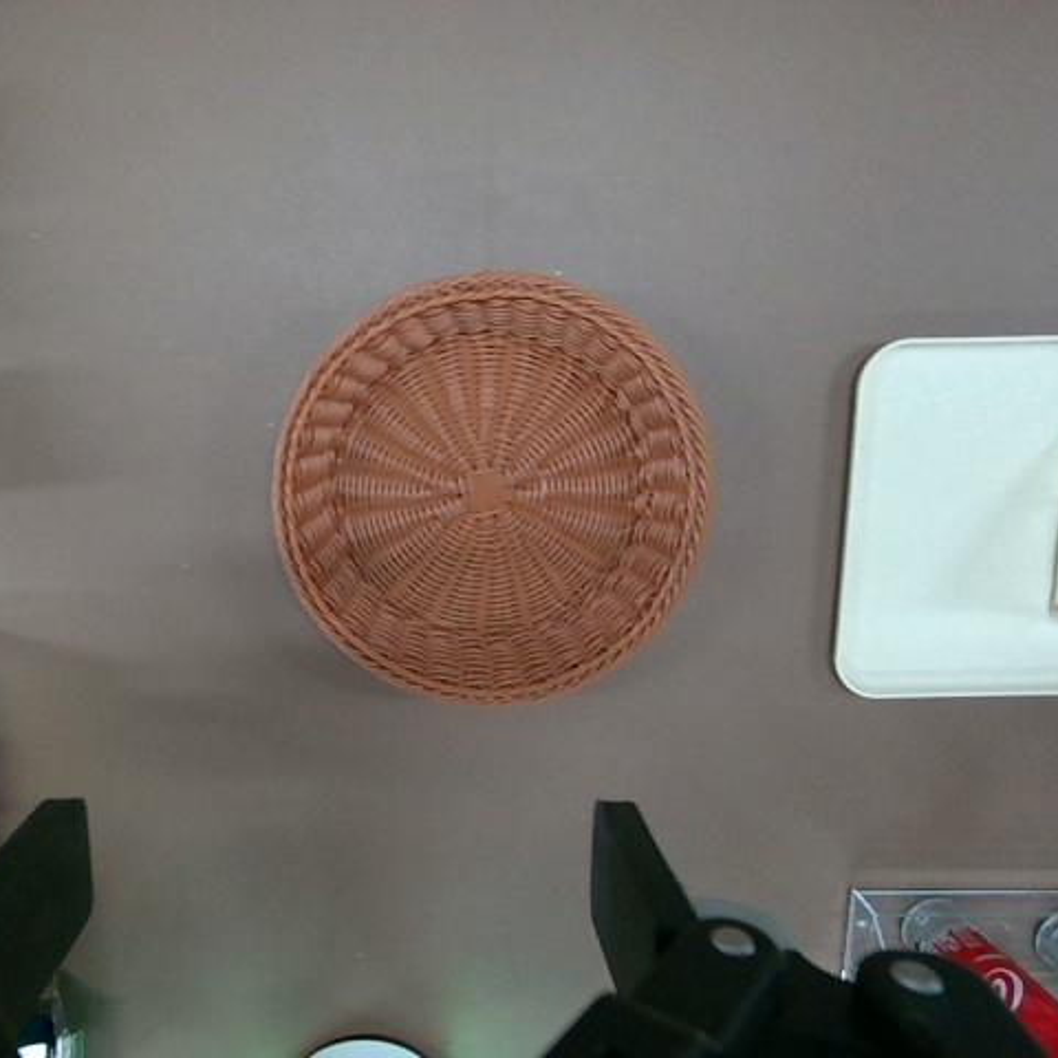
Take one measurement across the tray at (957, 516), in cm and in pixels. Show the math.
Real size ≈ 26.7 cm
Edge pixels: (972, 338), (972, 695)
Size in the image = 695 - 338 = 357 px
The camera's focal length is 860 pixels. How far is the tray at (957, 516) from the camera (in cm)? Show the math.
Distance from the camera = focal length · real size / size in the image = 860 · 26.7 / 357 = 64.3 cm
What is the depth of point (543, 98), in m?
0.569
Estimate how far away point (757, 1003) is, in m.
0.094
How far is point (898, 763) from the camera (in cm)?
66.3
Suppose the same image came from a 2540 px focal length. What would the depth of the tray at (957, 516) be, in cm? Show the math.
Distance from the camera = focal length · real size / size in the image = 2540 · 26.7 / 357 = 190.0 cm
